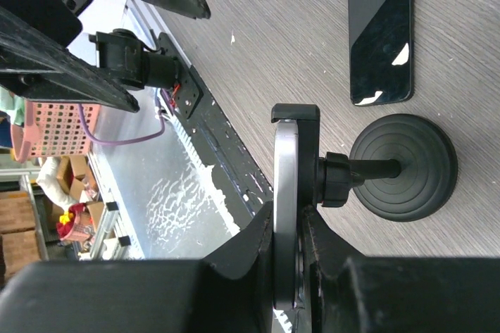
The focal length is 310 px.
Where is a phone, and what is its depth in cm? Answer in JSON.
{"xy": [380, 17], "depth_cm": 32.0}
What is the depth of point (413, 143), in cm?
30.4
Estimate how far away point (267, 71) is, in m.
0.444
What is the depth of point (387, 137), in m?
0.320
